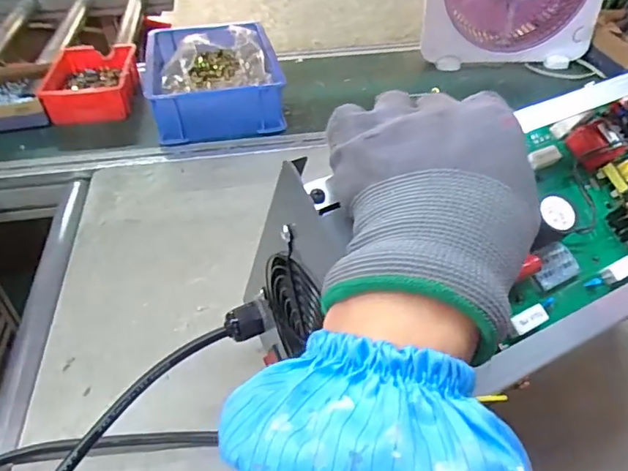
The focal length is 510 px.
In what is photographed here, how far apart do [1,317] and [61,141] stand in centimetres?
33.3

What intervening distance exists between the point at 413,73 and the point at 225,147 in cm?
43.5

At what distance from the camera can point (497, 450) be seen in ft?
0.47

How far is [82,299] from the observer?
561 millimetres

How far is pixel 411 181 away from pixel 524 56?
3.172ft

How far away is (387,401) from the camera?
0.504ft

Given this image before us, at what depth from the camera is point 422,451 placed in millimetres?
142

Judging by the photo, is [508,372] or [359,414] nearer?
[359,414]

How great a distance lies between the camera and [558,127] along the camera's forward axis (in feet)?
1.15

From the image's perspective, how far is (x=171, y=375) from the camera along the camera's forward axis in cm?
49.0

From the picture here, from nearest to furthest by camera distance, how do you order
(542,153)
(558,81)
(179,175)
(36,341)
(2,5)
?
(542,153) < (36,341) < (179,175) < (558,81) < (2,5)

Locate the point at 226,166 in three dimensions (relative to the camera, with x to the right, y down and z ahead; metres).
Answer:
(-0.131, -0.103, 0.765)

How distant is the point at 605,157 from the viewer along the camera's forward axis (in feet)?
1.09

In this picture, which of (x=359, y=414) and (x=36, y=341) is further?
(x=36, y=341)

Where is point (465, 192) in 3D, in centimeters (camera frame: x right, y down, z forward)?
(5.7, -1.6, 19.2)

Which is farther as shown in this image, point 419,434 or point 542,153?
point 542,153

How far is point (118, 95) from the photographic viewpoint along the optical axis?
2.766 ft

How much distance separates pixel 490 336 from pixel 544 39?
3.305 feet

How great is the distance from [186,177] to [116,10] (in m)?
1.16

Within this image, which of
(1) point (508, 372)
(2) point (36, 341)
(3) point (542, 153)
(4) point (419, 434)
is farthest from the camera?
(2) point (36, 341)

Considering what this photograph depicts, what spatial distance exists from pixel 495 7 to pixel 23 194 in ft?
2.92

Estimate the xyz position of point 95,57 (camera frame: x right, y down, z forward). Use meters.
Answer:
(-0.424, -0.346, 0.992)

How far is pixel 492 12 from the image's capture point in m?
0.98
